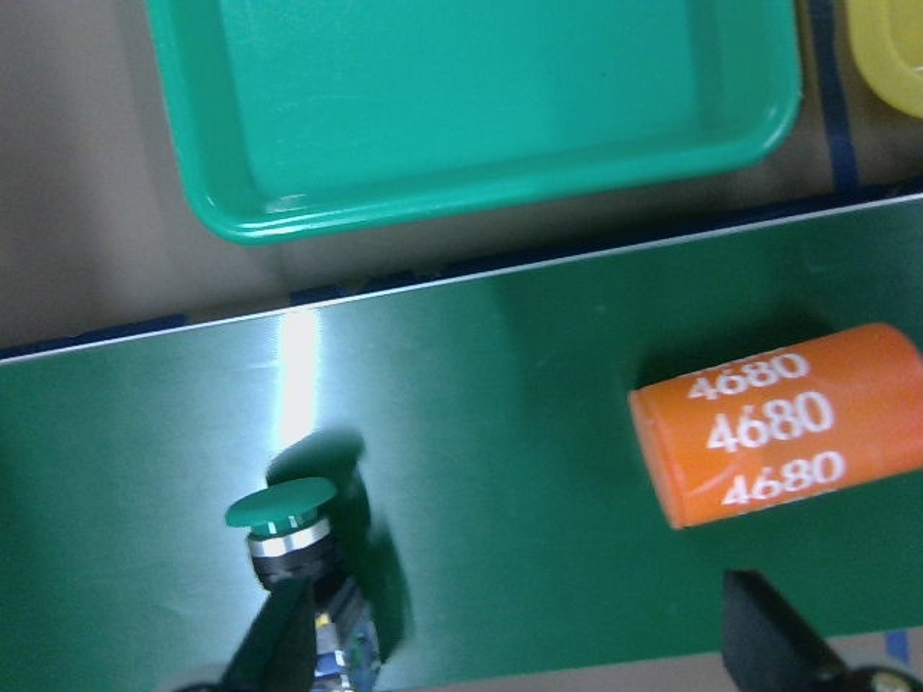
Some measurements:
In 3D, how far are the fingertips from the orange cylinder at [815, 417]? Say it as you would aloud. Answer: four inches
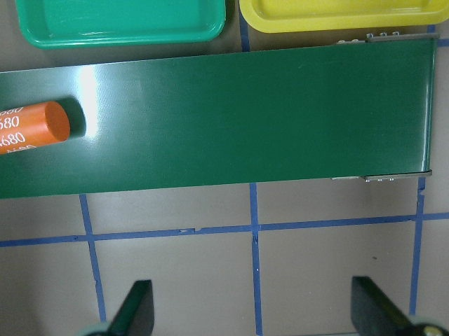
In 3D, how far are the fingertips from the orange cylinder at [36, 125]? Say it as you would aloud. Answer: twelve inches
